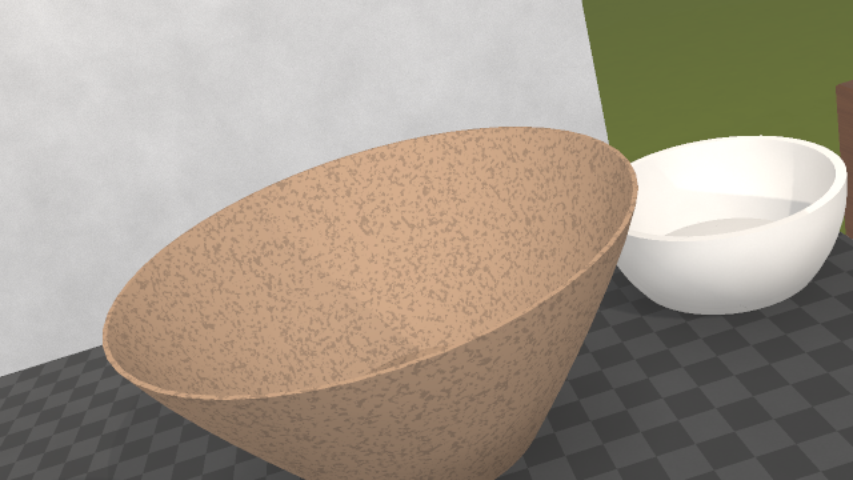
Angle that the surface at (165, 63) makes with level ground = 90°
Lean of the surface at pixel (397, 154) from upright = 23°
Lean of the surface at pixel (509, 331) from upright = 23°
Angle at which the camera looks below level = 24°
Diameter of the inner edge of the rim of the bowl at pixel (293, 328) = 7.3 in
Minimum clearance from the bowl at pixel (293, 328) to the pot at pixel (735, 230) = 1.0 in
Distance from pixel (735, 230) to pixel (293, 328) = 8.2 in
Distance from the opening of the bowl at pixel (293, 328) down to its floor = 3.2 in
